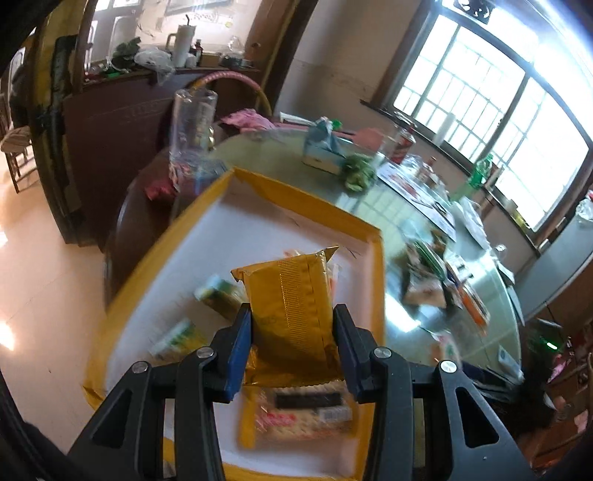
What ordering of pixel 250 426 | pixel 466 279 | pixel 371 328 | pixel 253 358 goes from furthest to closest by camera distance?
pixel 466 279, pixel 371 328, pixel 250 426, pixel 253 358

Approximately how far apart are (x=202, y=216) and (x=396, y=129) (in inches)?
31.78

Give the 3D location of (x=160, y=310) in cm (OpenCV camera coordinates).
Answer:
(-12.2, 5.5, 17.9)

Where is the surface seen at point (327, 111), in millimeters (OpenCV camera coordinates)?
(270, -1124, 1597)

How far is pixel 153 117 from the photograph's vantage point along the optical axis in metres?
0.84

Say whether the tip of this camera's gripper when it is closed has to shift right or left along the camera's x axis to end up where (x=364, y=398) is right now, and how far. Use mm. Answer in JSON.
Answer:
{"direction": "right", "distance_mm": 24}

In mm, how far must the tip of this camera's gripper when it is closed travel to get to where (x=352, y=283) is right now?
164

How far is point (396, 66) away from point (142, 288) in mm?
1864

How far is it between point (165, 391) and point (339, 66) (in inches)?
78.53

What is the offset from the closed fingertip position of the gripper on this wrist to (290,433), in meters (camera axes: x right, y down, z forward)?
(-0.002, 0.108, 0.005)

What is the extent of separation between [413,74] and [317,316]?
1978 mm

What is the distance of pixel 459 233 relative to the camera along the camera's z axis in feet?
1.93

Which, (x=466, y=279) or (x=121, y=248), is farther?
(x=466, y=279)

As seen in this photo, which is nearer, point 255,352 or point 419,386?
point 419,386

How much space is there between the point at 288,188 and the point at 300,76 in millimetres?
1852

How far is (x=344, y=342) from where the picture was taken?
0.09 metres

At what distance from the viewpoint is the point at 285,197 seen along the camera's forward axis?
0.30 metres

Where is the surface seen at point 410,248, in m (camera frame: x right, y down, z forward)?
(0.204, -0.004, 0.363)

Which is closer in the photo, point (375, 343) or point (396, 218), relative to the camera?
point (375, 343)

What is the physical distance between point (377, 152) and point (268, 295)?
2.816 feet

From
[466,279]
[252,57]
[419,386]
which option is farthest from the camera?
[252,57]

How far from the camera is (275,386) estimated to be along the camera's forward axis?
3.87 inches

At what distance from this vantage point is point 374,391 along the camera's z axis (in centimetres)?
6.2

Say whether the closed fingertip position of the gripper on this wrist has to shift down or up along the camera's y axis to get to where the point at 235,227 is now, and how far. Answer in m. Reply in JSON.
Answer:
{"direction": "up", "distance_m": 0.062}

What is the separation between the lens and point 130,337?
0.495 feet

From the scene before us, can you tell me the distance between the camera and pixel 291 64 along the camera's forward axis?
4.637ft

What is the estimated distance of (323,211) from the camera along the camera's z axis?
0.31m
